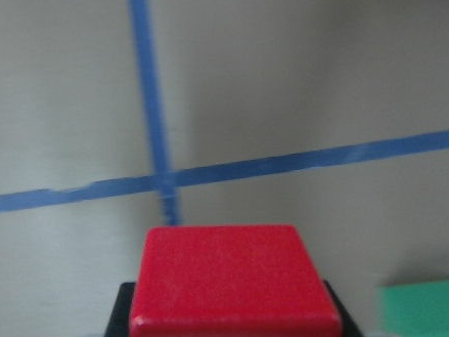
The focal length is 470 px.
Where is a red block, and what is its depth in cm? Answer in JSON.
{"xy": [234, 304], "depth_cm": 11.3}
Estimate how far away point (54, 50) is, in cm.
25.0
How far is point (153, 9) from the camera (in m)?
0.245
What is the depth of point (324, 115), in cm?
25.3
